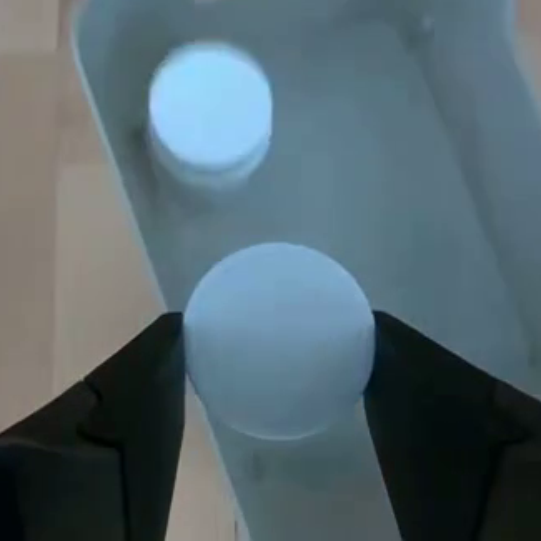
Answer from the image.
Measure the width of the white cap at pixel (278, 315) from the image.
about 3.3 cm

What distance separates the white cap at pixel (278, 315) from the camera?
about 9.4 cm

